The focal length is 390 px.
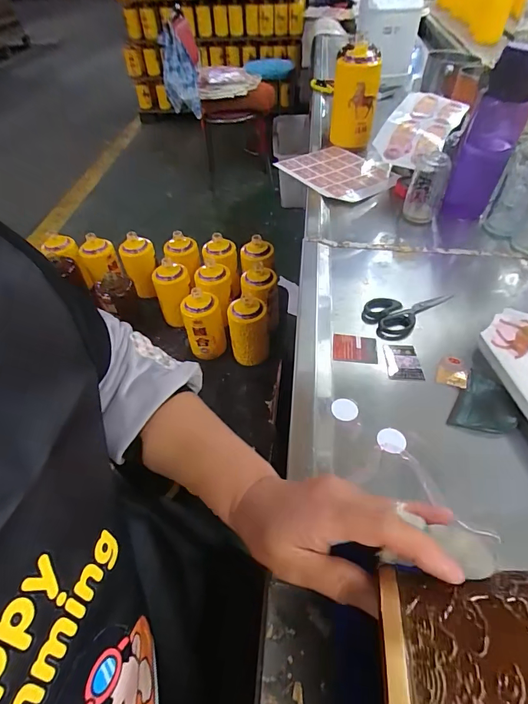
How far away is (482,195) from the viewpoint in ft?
2.203

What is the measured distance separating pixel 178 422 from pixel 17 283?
15.9cm

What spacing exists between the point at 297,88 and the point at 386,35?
167.0 cm

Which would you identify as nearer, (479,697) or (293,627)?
(479,697)

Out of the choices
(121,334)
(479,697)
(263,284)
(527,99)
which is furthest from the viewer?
(263,284)

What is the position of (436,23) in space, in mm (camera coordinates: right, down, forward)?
(663, -1261, 1534)

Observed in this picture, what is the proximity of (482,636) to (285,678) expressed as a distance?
0.139 meters

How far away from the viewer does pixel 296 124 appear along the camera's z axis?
6.452 feet

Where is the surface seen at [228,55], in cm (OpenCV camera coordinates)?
(-20.1, -169.6, 227.8)

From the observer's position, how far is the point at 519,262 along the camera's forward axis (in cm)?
59.3

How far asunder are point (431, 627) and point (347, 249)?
51.8 centimetres

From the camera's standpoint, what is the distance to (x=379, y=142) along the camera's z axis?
665 mm

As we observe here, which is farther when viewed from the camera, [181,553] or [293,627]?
[181,553]

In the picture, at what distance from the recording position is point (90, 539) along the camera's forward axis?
223 millimetres

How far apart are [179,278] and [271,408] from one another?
14.93 inches

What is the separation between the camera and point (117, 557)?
0.787 feet

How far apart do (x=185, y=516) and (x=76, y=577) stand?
238 millimetres

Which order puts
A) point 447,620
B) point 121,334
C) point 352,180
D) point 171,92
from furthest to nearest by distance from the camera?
point 171,92
point 352,180
point 121,334
point 447,620

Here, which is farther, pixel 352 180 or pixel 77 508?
pixel 352 180

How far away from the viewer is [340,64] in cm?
74.7

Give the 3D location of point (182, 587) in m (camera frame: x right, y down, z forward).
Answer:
(-0.084, 0.243, 0.394)

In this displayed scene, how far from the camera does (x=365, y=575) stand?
0.222 m

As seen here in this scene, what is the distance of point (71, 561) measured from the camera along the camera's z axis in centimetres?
20.9
